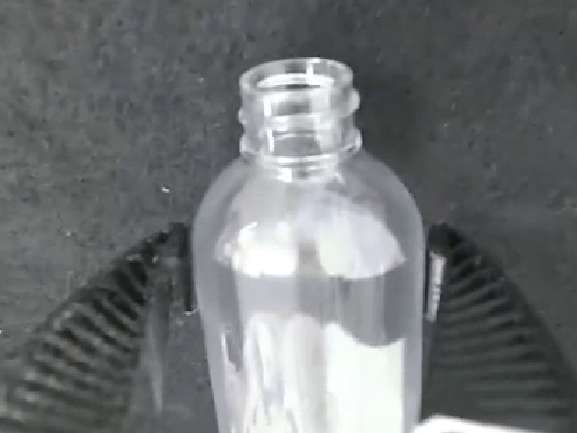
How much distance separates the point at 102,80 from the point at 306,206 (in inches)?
1.77

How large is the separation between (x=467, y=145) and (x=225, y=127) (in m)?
0.046

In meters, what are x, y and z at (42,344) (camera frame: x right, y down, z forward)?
(-0.039, 0.020, 0.100)

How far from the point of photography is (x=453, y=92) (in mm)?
117

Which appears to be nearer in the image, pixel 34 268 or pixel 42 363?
pixel 42 363

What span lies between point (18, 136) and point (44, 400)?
0.056 meters

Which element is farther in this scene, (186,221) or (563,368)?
(186,221)

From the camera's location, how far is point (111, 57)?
0.114 meters

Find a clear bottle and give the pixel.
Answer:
(308,323)

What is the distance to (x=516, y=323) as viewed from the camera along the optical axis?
10.5cm

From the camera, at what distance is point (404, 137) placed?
12.1 centimetres

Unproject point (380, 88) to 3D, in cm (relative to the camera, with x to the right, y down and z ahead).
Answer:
(1.7, -2.4, 11.6)

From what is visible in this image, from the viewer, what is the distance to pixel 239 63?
0.375 feet

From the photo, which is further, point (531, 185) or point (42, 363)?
point (531, 185)

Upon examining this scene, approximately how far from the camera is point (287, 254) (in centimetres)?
11.3

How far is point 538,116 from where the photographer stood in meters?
0.120

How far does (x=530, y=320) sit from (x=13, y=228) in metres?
0.102

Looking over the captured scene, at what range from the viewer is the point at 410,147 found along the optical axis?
0.402 ft
